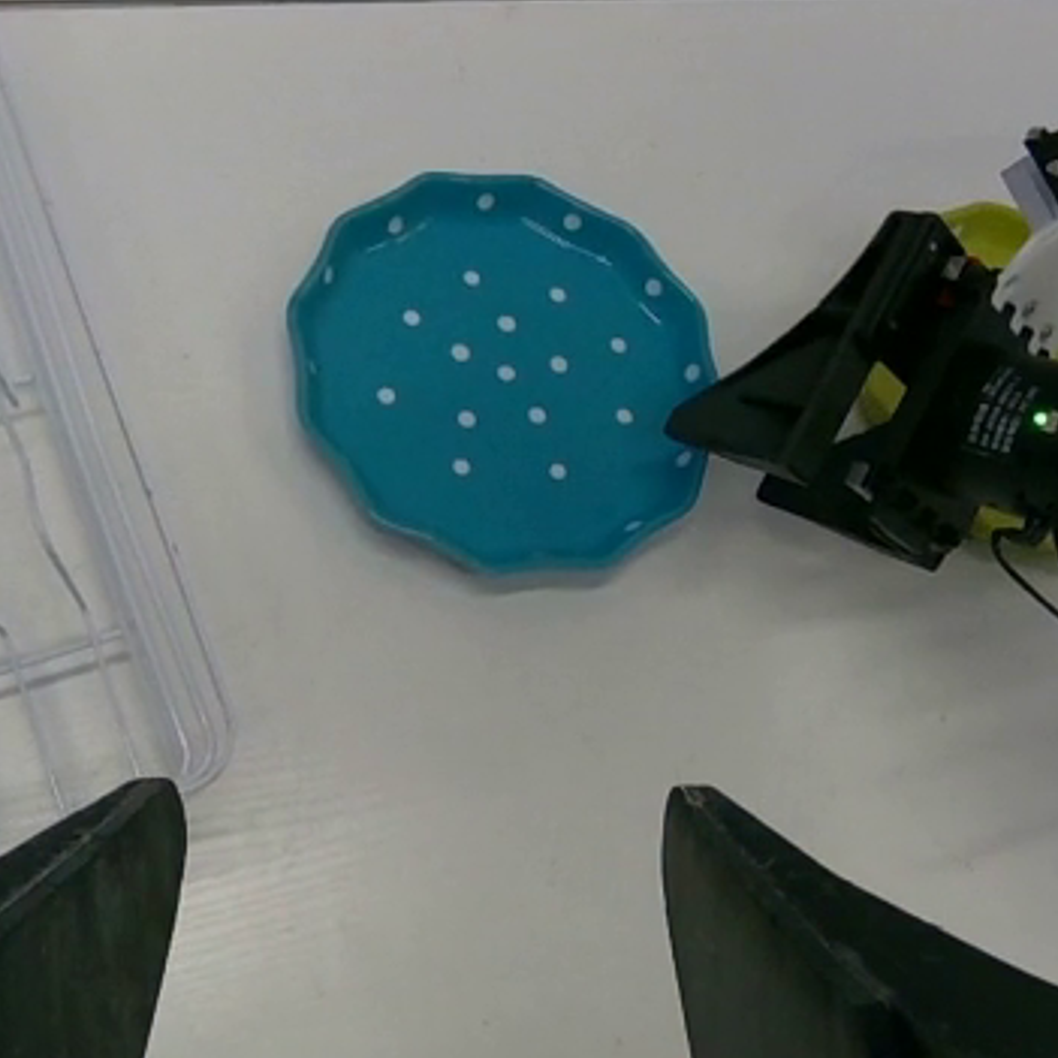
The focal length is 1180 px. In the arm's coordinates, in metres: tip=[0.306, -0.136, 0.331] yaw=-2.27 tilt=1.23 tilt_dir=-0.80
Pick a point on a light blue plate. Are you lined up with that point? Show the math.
Light blue plate: at (495, 342)
Where the gripper would land if lowered straight down: (240, 983)
Offset right in the picture ≈ 0.094 m
Offset up in the picture ≈ 0.279 m
Picture right, in the arm's axes = (cos(yaw), sin(yaw)) = (cos(-2.27), sin(-2.27)) = (-0.644, -0.765)
Picture up, in the arm's axes = (-sin(yaw), cos(yaw)) = (0.765, -0.644)
Move = offset right * picture right + offset up * picture up = 0.094 * (-0.644, -0.765) + 0.279 * (0.765, -0.644) = (0.153, -0.252) m
Target = tip + move = (0.306, -0.136) + (0.153, -0.252) = (0.459, -0.388) m
Length of the move = sqrt(0.153^2 + (-0.252)^2) = 0.295 m
Lined up (within 0.02 m)? 0.295 >= 0.02, so no
